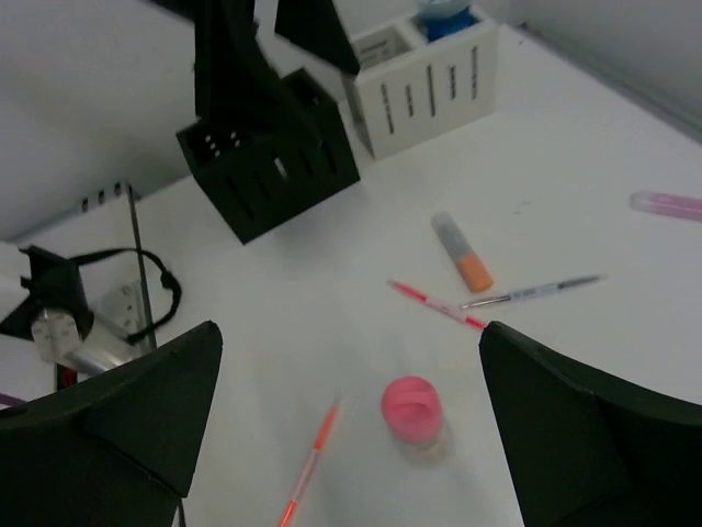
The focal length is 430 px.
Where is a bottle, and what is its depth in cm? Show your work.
Pixel: (442, 17)
Opposite edges: (420, 20), (476, 20)
Size in the image = 476 − 420 = 56 px
Actual size ≈ 7.1 cm
Distance = focal length × actual size / size in the image = 430 × 7.1 / 56 = 54.5 cm
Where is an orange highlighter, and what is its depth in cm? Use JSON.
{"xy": [478, 280], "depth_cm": 46.2}
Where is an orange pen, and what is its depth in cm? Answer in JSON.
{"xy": [323, 434], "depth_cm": 42.1}
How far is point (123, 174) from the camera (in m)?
0.74
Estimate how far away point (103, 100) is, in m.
0.65
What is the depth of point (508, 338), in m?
0.12
